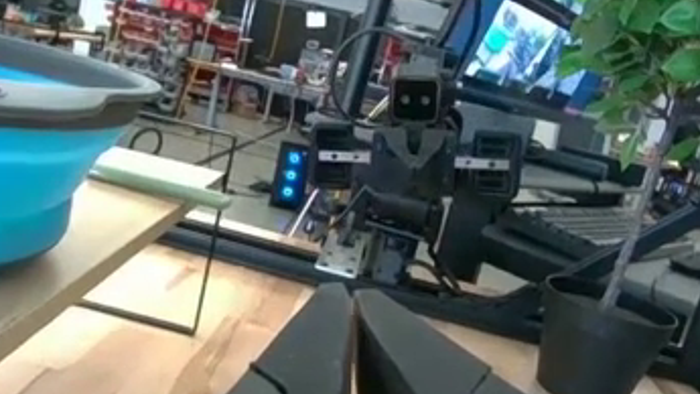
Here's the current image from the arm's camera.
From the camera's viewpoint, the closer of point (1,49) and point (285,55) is point (1,49).
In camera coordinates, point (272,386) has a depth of 7.0 cm.
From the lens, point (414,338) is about 8.6 cm away.
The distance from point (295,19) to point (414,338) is 405.5 cm.
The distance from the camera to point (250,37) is 398.6 cm.
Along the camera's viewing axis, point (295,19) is 397.5 cm out.
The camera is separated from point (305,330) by 8.7 cm.
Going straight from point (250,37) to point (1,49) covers 371.7 cm.
